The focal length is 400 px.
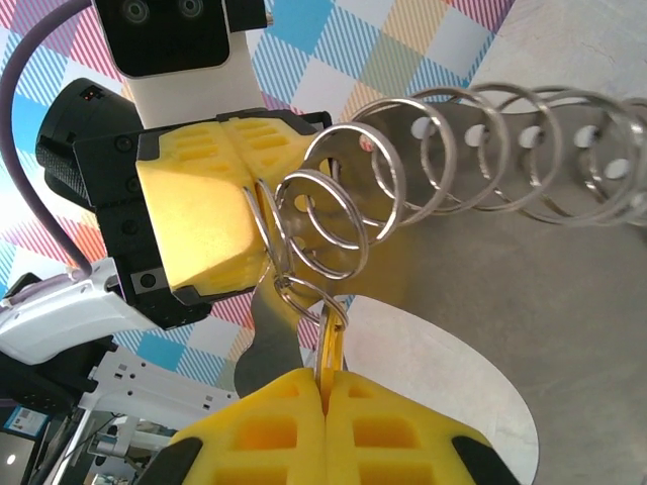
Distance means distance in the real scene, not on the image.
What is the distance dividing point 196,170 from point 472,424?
1.187 feet

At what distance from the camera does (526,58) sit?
515 millimetres

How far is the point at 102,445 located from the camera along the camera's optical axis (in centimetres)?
87.9

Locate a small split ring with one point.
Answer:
(308,298)

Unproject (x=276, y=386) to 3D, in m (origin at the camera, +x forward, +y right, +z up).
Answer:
(0.082, -0.009, -0.030)

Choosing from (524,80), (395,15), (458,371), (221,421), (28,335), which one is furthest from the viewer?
(395,15)

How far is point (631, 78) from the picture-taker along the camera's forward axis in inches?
13.60

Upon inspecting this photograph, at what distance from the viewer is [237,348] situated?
831 mm

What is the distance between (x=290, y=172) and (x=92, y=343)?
0.432 m

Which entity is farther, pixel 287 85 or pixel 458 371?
pixel 287 85

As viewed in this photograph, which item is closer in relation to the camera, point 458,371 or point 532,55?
point 458,371

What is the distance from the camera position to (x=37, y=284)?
1.147 feet

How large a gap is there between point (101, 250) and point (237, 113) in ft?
2.301

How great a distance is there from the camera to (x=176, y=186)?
9.1 centimetres

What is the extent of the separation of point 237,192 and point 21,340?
0.370 metres

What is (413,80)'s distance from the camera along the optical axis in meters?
0.694

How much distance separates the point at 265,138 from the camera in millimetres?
113

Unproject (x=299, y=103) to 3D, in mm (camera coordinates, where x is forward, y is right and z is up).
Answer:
(687, -33, 243)

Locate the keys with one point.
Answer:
(329,351)
